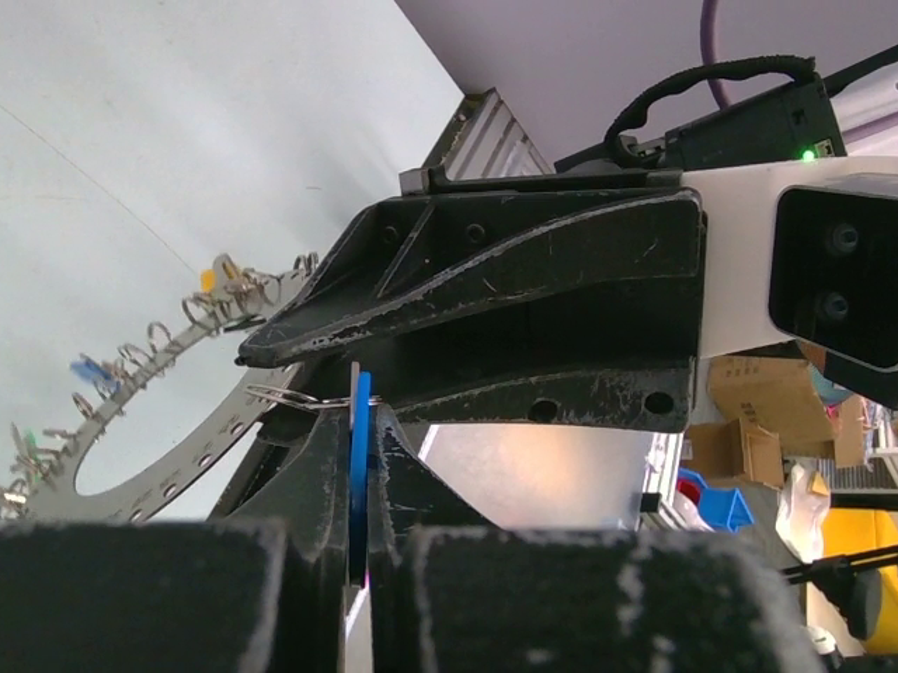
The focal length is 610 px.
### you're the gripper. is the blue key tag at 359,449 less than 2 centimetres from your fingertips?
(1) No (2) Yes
1

